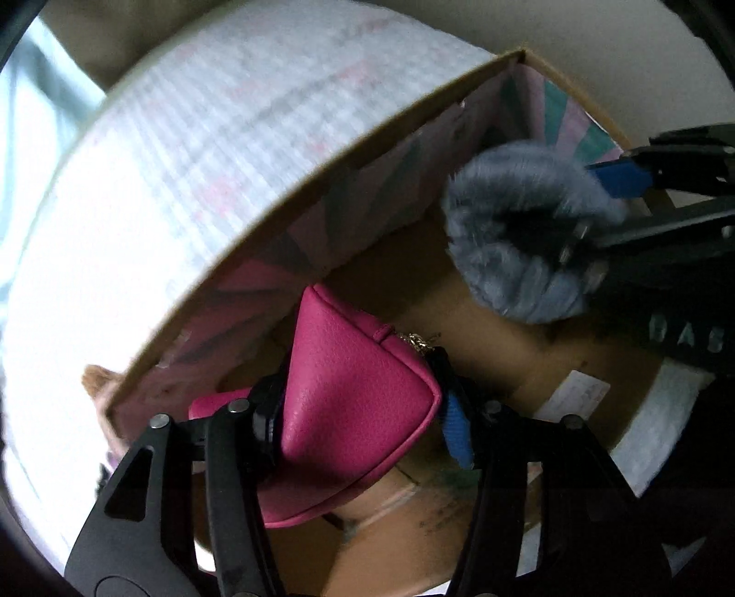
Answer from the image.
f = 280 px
The range from the camera to the point at (203, 310) is 10 cm.
Along the camera's viewing axis, the point at (231, 59) is 23 cm out.
Of the two, the point at (149, 228) and the point at (265, 508), the farther is the point at (149, 228).
The point at (448, 261) is at a depth of 18 cm.
Seen from the camera, the point at (439, 58) lies at a depth of 21 cm.
A straight line from the point at (231, 59) to the point at (149, 228) would be 23 cm long.
